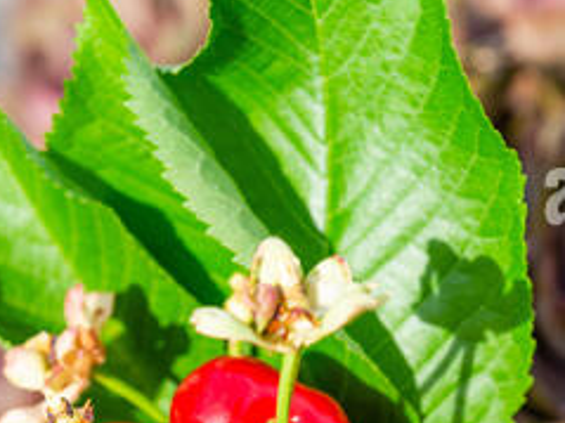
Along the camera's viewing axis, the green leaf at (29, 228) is 34 cm out.
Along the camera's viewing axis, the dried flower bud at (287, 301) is 29 cm out.
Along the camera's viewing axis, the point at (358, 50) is 32 cm out.
